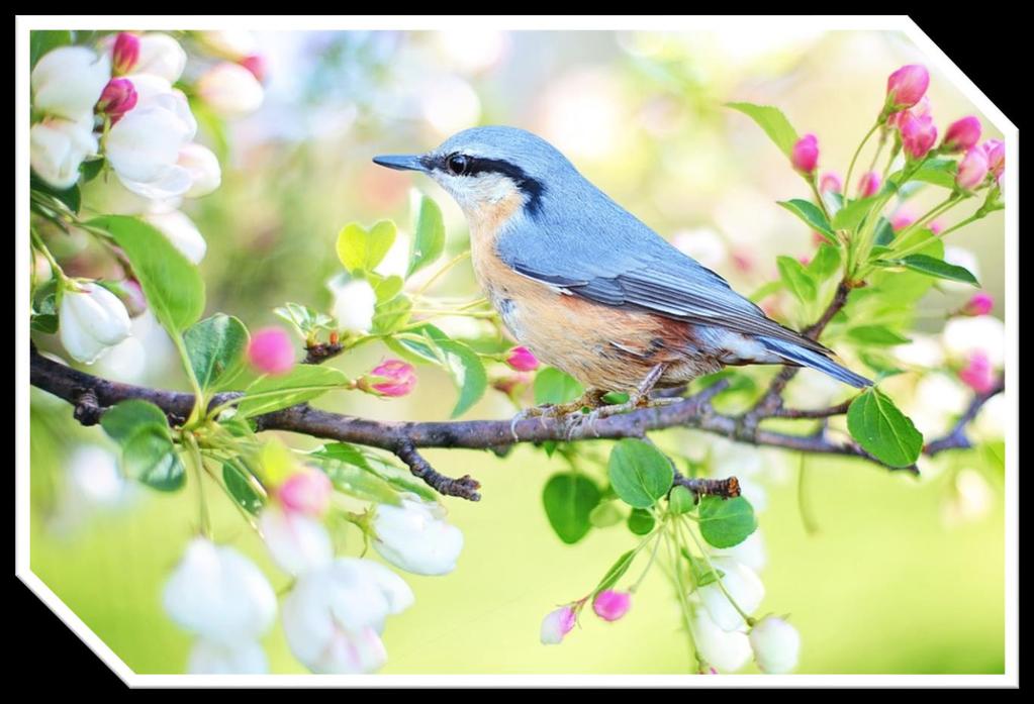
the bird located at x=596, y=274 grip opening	4.5cm
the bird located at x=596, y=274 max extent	14.2cm
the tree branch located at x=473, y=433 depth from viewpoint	45.4cm
